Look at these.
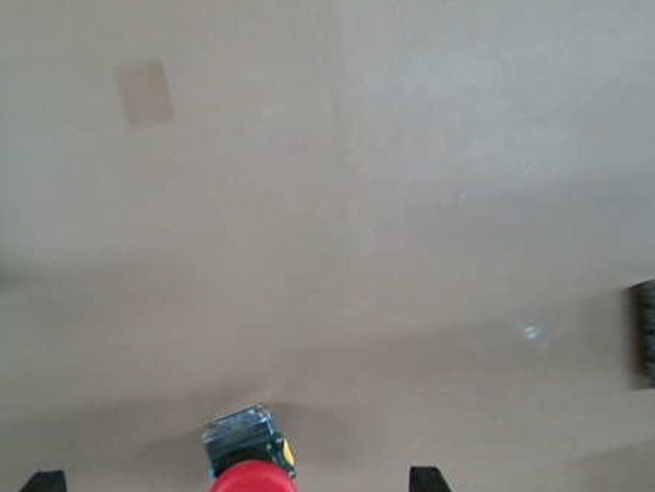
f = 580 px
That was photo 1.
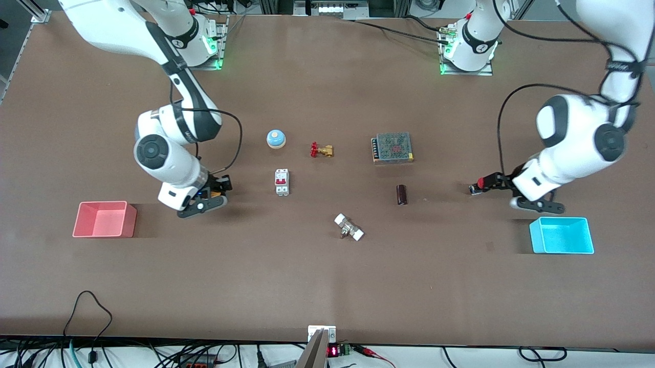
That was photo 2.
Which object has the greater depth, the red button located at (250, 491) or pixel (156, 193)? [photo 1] Pixel (156, 193)
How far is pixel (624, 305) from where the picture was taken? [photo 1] 347 mm
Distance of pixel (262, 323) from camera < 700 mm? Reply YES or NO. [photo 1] YES
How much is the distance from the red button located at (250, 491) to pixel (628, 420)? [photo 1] 241 mm
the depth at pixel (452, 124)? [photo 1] 314 mm
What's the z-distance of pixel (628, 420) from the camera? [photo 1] 355 mm
